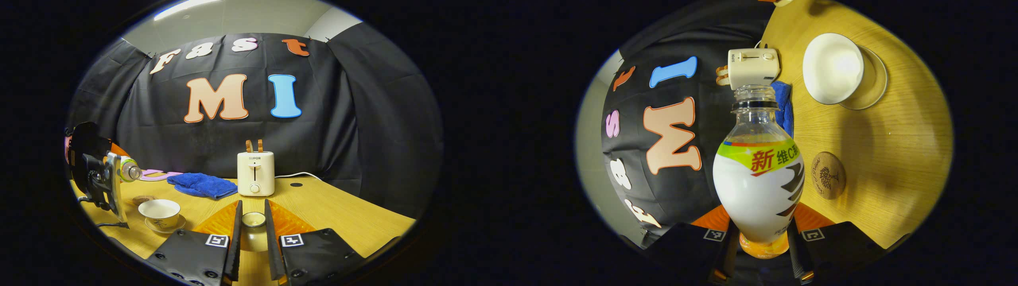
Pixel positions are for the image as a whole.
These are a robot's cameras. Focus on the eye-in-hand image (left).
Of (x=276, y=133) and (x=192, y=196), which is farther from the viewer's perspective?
(x=276, y=133)

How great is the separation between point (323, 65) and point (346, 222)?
3.096 feet

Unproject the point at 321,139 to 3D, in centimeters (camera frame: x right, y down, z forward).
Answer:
(36.4, -3.9, 63.2)

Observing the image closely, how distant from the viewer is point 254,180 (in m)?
0.423

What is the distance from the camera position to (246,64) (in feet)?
2.243

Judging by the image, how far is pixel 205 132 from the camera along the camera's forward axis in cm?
71.6

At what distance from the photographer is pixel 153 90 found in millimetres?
674

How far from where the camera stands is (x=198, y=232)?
64 millimetres

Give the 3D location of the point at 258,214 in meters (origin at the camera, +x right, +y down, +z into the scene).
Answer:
(0.005, 0.084, 0.121)

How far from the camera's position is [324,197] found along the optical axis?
0.368 metres

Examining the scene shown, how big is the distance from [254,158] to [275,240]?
359 millimetres

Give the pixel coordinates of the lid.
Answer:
[253,219]

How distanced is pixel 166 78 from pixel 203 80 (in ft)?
1.193

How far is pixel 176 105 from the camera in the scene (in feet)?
2.281

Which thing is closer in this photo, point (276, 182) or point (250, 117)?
point (276, 182)

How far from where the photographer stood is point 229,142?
72.3 centimetres

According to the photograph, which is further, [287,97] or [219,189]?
[287,97]

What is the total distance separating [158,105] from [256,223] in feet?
3.264
